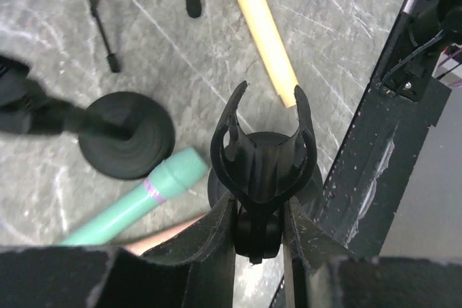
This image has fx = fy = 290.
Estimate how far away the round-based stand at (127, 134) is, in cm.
35.0
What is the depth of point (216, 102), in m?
0.386
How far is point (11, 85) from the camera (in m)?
0.148
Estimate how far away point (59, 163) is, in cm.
35.0
